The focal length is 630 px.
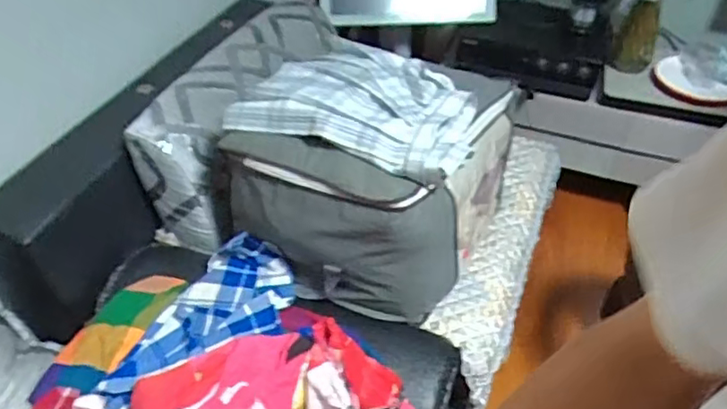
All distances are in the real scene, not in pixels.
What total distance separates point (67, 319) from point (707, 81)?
175.5cm

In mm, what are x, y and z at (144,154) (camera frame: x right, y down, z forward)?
(-392, -89, 1122)

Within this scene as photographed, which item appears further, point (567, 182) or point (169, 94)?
point (567, 182)

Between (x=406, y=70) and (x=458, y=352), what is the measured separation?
510mm

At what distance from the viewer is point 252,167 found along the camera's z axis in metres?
1.031

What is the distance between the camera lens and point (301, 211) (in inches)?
40.05

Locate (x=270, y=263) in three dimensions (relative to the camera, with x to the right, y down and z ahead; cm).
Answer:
(-16.3, 10.3, 109.9)

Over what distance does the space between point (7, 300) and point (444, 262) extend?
2.443 ft

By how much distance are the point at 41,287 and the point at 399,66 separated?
28.91 inches

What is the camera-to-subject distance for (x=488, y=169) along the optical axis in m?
1.210

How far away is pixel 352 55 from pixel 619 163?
1.085m

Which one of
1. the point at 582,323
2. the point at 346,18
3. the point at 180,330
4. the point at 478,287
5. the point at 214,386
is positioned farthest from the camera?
the point at 582,323

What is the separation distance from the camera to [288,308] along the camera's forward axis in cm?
103.3

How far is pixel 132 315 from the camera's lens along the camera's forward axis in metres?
1.039

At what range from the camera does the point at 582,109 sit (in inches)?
71.85

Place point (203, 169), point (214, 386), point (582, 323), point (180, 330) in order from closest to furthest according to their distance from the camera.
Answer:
point (214, 386) → point (180, 330) → point (203, 169) → point (582, 323)

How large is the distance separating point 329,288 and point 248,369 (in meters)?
0.221

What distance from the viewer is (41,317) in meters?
1.093

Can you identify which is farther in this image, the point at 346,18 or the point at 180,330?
the point at 346,18

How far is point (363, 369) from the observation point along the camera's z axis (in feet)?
3.066

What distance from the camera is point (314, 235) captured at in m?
1.020

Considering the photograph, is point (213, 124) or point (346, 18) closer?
point (213, 124)

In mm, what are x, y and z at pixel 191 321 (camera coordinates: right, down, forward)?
(-279, 189, 1015)
